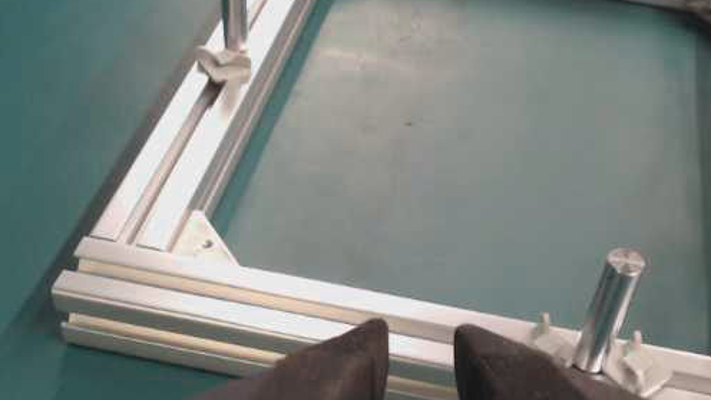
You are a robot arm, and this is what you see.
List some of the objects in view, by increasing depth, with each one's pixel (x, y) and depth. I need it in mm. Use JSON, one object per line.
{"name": "metal rod", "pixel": [608, 308], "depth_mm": 298}
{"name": "metal clip", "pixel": [631, 366], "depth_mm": 322}
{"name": "metal clip", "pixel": [544, 339], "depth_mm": 329}

